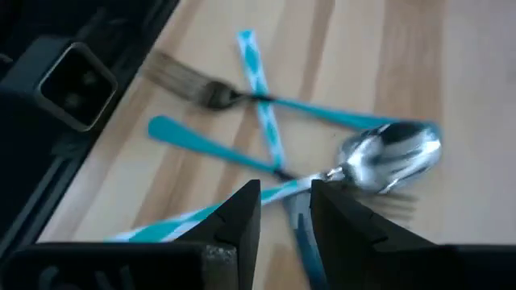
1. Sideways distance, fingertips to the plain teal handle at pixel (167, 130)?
left by 7.7 cm
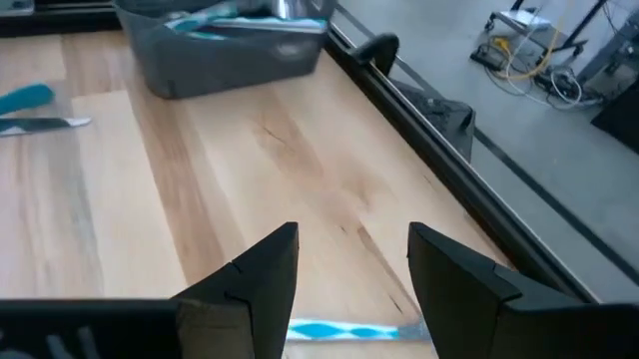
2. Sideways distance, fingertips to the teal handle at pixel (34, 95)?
left by 24.7 cm
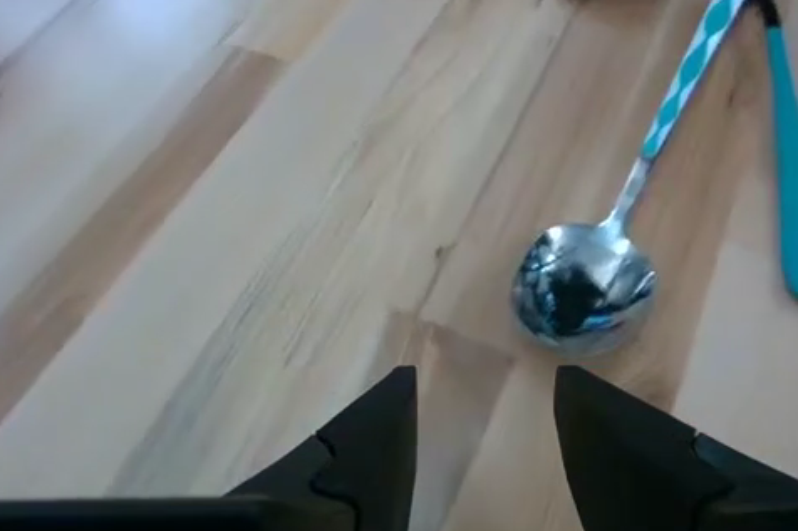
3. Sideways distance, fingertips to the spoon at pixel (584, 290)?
right by 2.8 cm
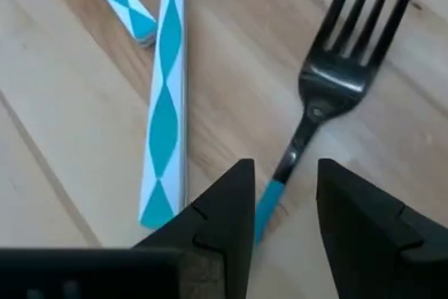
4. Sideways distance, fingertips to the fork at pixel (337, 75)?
right by 1.9 cm
